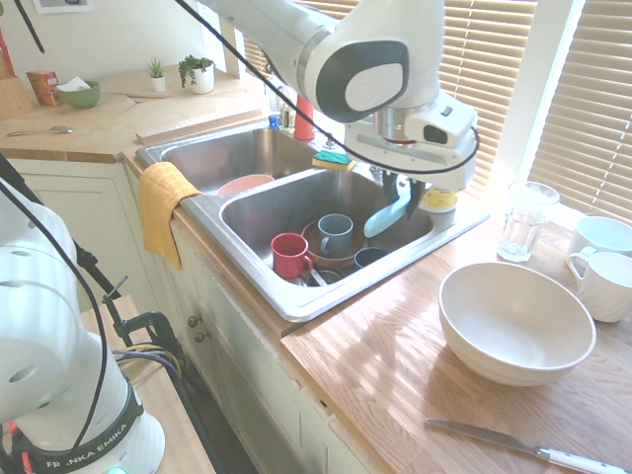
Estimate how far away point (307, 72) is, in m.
0.413
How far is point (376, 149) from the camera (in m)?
0.571
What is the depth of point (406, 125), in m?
0.482
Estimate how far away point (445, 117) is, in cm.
46.9
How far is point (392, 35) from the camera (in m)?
0.396
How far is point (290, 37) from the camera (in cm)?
44.5
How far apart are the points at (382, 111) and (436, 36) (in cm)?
10.2
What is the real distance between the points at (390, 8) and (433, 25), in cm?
5.2
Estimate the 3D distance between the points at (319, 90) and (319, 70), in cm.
1.9
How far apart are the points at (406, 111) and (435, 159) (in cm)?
8.5
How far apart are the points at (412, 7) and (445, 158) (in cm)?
18.9
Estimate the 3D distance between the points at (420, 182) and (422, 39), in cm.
20.8
